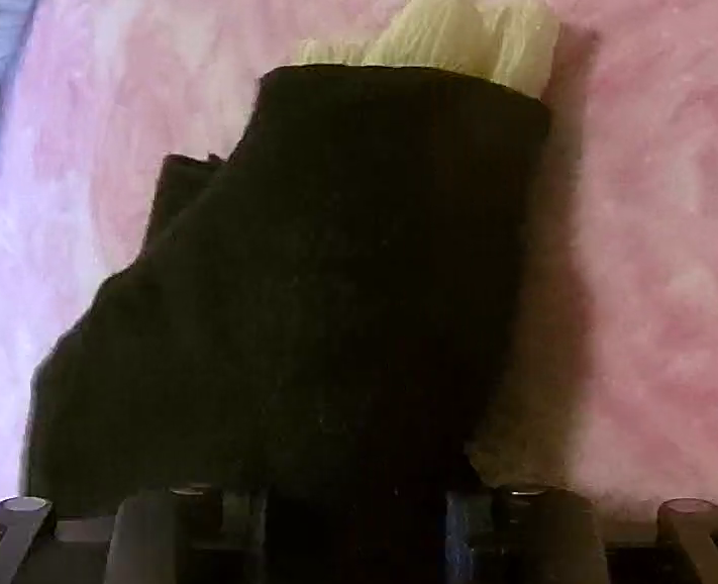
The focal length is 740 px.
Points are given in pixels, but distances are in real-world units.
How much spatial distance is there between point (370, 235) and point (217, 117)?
120mm

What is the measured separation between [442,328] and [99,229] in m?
0.22

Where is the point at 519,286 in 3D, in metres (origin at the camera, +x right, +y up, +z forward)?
(0.028, 0.001, 0.130)

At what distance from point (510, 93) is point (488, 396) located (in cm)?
5.3

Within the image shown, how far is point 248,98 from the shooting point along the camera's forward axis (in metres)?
0.20

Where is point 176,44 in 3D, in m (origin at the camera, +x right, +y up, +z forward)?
(-0.064, 0.086, 0.245)

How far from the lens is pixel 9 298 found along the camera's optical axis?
0.43 m

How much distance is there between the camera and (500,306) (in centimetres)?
12.6

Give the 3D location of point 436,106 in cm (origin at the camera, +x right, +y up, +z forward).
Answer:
(1.2, 2.8, 11.0)

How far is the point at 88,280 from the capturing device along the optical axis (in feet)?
1.00

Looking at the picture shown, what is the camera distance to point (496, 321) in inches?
5.00

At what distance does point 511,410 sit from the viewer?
13.6 centimetres

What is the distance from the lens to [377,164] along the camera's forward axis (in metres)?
0.11

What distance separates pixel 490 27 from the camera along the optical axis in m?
0.12

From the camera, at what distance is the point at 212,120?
22.1 cm

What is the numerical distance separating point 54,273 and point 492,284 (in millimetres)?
285
